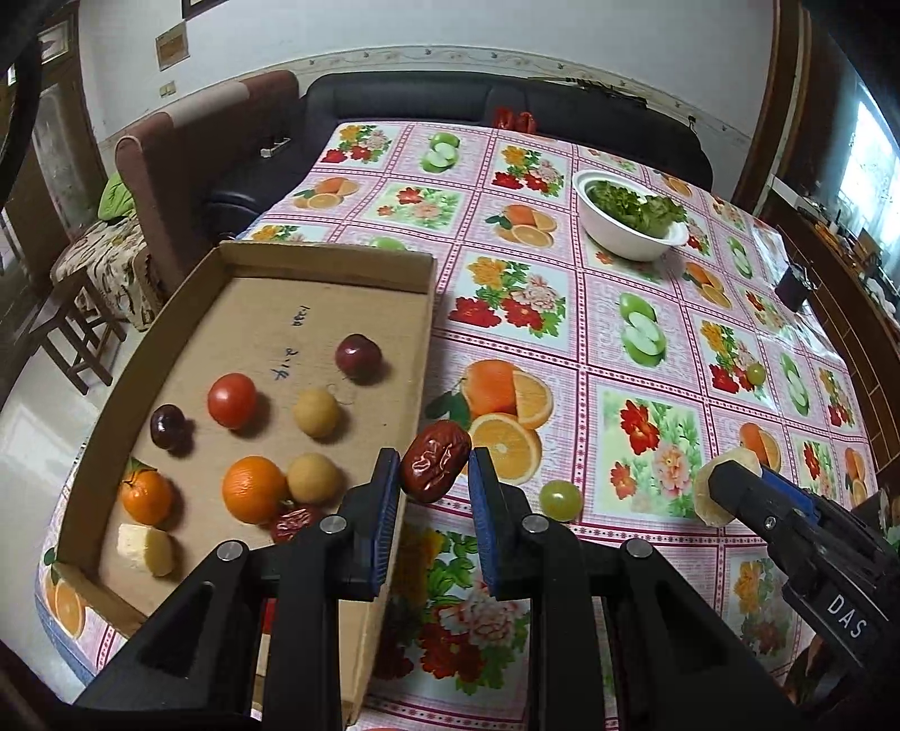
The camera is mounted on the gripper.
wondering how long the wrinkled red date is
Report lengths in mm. 30 mm.
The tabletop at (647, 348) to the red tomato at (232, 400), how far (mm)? 310 mm.
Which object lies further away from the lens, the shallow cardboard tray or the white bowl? The white bowl.
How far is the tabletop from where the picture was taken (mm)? 254 mm.
